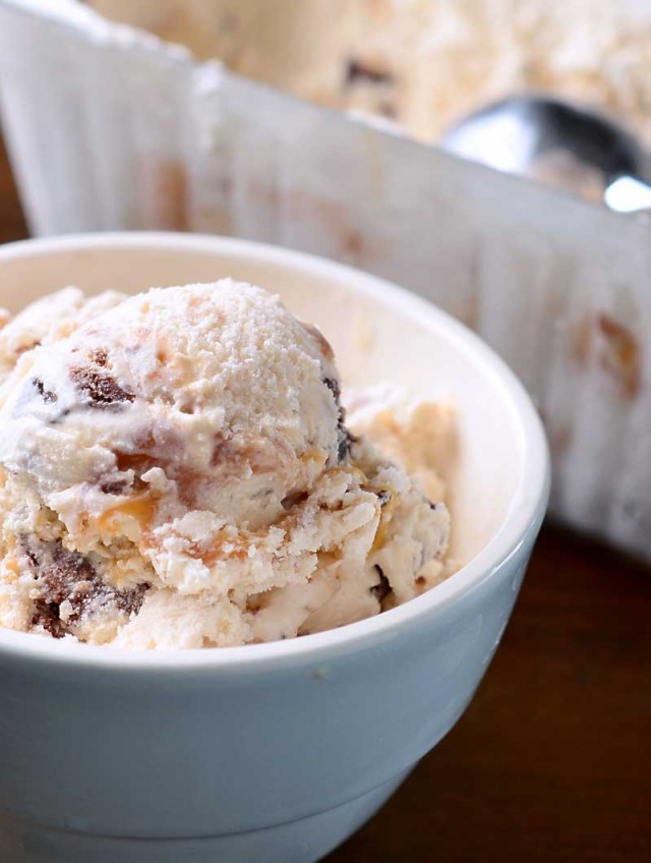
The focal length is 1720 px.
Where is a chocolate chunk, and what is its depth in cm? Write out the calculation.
Pixel: (72, 587)
Edge pixels: (34, 571), (136, 612)
Span in the image = sqrt((136 - 34)^2 + (612 - 571)^2) = 110 px
Real span ≈ 2.0 cm
Distance from the camera = focal length * real span / span in the image = 1720 * 2.0 / 110 = 31.3 cm
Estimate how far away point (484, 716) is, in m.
0.39
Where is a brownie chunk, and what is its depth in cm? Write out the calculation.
Pixel: (99, 387)
Edge pixels: (70, 371), (131, 401)
Span in the image = sqrt((131 - 70)^2 + (401 - 371)^2) = 68 px
Real span ≈ 1.2 cm
Distance from the camera = focal length * real span / span in the image = 1720 * 1.2 / 68 = 30.4 cm
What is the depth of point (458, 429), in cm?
36.2
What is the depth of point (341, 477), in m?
0.31
